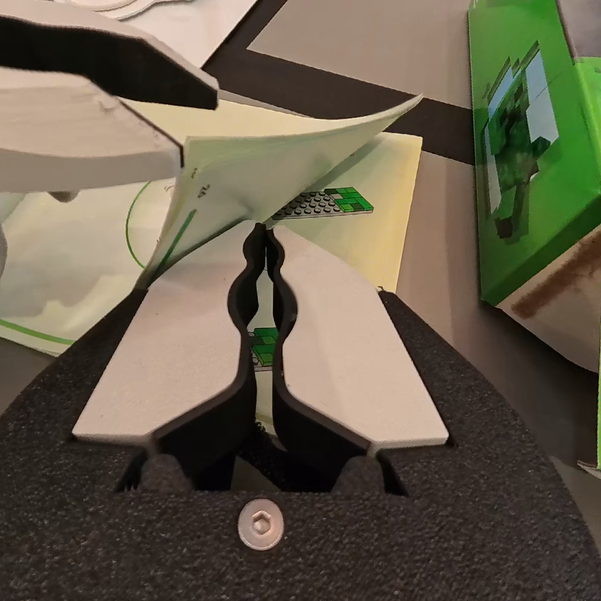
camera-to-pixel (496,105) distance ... 20 centimeters
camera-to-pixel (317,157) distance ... 12 centimeters
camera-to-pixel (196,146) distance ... 7 centimeters
